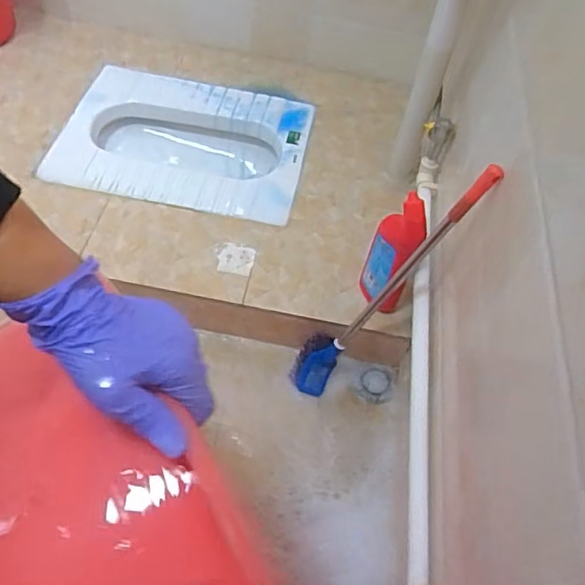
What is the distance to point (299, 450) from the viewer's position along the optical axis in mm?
915

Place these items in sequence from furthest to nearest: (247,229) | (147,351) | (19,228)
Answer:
(247,229) → (147,351) → (19,228)

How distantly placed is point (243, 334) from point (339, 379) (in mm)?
190

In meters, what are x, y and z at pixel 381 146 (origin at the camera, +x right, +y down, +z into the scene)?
(0.190, -0.311, 1.184)

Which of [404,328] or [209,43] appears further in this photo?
[209,43]

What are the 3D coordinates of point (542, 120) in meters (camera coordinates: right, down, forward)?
(0.283, -0.195, 0.631)

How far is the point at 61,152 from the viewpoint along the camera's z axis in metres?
1.08

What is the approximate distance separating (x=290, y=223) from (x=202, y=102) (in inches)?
14.79

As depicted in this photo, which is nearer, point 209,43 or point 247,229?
point 247,229

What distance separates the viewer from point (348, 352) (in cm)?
101.8

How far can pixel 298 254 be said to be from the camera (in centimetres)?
100.4

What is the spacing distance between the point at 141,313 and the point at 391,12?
1.13 meters

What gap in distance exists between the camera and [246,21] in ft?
4.29

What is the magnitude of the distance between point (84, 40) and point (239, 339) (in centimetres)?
80.5

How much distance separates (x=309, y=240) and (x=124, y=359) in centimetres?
72.9

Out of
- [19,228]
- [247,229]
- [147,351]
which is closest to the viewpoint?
[19,228]

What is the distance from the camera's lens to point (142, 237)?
1.00m

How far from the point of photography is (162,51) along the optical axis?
4.231 ft

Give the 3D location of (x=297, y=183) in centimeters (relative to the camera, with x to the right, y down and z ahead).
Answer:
(1.0, -21.6, 110.5)

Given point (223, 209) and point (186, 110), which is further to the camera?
point (186, 110)

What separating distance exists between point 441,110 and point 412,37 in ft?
1.19

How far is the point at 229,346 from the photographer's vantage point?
3.307 feet

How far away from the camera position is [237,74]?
1.26 meters
